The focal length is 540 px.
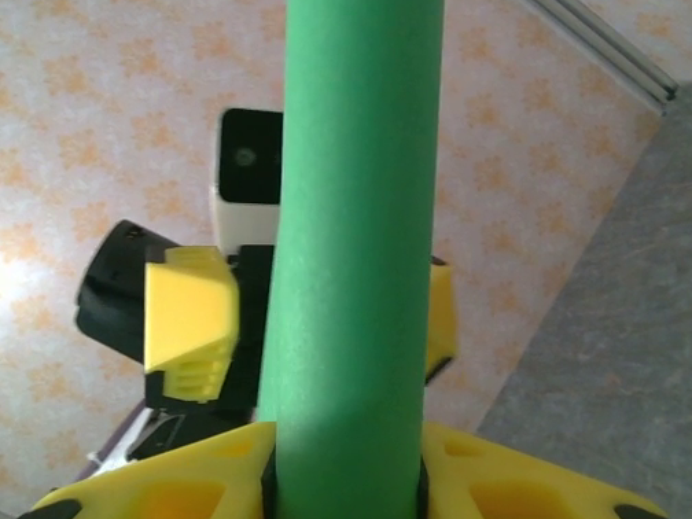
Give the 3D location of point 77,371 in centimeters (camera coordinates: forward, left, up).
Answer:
(71.4, 35.7, -14.8)

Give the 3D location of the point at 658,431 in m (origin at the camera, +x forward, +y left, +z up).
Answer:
(0.507, -0.295, -0.162)

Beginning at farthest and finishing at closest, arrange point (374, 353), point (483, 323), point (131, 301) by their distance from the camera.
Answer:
point (483, 323)
point (131, 301)
point (374, 353)

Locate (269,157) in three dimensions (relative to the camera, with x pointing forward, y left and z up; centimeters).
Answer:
(24.0, 3.4, 4.6)

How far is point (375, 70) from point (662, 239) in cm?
68.6

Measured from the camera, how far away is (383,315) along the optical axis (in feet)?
0.207

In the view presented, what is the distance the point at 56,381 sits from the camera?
711 mm

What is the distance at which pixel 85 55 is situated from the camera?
672 millimetres

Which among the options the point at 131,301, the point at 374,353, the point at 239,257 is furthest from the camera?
the point at 131,301

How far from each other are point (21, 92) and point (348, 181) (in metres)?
0.754

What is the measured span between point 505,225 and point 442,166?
13.4 cm

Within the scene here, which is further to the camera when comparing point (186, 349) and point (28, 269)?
point (28, 269)

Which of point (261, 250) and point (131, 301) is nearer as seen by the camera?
point (261, 250)

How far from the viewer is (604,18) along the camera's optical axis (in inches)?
30.14

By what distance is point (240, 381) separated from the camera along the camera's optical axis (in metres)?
0.229

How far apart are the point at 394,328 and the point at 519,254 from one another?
2.618 feet

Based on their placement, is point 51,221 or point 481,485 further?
point 51,221

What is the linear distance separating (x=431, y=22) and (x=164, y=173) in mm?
694

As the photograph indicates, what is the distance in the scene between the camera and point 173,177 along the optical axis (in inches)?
27.82

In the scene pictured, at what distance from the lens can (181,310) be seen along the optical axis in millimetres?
161

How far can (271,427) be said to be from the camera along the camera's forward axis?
0.278 ft

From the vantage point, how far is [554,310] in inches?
29.29

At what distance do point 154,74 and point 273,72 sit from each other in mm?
155
